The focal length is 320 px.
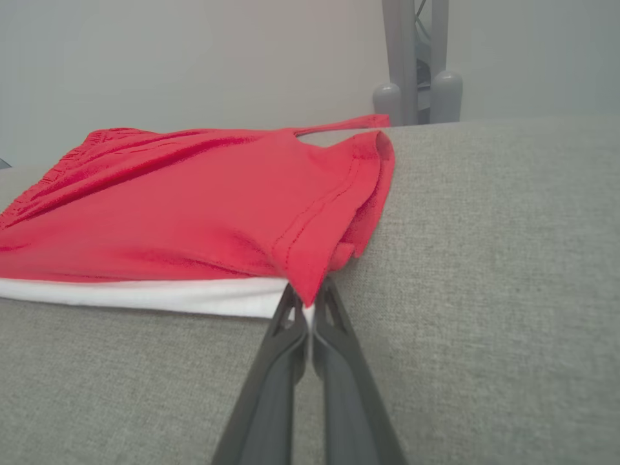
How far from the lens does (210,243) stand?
167 millimetres

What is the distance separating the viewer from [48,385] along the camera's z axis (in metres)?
0.161

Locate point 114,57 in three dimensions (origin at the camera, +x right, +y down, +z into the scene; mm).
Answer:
(-284, -255, 452)

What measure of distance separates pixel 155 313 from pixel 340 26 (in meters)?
0.366

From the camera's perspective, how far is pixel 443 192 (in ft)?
0.619

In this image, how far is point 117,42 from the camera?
1.420 feet

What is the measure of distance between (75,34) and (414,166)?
1.694ft

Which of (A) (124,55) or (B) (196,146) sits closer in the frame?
(B) (196,146)

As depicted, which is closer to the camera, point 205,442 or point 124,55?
point 205,442

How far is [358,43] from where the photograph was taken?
383mm

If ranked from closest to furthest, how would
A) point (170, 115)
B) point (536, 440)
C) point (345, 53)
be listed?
1. point (536, 440)
2. point (345, 53)
3. point (170, 115)

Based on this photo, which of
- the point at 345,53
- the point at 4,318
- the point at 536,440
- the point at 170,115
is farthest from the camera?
the point at 170,115

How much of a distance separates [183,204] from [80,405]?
4.59 inches

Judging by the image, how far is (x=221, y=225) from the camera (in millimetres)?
169

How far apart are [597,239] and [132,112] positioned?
24.38 inches

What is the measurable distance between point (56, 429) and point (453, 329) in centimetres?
19.1

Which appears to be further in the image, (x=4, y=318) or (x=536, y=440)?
(x=4, y=318)

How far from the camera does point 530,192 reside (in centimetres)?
17.3

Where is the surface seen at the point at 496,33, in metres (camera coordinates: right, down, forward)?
(0.205, -0.218, 0.345)

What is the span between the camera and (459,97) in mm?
415

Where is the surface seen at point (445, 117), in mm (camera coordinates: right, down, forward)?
(187, -159, 443)

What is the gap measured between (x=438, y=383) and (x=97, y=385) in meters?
0.161

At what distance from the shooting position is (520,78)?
37.7 cm
